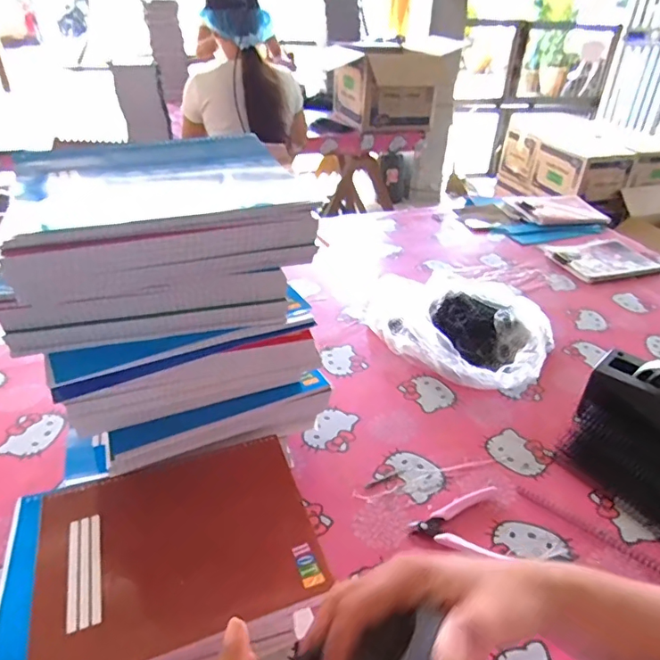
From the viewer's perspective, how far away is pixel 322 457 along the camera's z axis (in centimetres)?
65.6

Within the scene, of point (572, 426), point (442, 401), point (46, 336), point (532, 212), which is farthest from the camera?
point (532, 212)

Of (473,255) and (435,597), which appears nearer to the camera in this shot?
(435,597)

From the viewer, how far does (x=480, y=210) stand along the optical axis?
1377mm

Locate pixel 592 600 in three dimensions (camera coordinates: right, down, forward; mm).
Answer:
(148, 152, 270)

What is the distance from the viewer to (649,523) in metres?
0.574

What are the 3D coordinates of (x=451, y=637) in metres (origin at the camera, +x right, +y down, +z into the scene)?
(0.051, 0.128, 0.200)

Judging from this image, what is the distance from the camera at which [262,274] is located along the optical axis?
466mm

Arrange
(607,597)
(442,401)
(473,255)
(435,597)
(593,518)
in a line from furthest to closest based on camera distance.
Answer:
1. (473,255)
2. (442,401)
3. (593,518)
4. (607,597)
5. (435,597)

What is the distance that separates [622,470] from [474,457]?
7.05 inches

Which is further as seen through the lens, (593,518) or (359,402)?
(359,402)

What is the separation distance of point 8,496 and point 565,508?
67.5cm

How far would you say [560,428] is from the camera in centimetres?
68.5

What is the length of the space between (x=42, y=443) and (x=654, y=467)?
0.789m

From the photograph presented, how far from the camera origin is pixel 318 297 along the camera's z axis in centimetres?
99.2

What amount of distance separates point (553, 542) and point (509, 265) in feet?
2.358

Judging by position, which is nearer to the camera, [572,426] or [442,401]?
[572,426]

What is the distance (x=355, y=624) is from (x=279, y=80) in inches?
65.83

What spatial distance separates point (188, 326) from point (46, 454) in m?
0.336

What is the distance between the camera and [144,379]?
0.489 metres

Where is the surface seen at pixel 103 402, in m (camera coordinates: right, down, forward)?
(-0.219, 0.071, 0.482)

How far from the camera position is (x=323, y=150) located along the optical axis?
2.179 metres

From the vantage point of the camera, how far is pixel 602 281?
1.080m
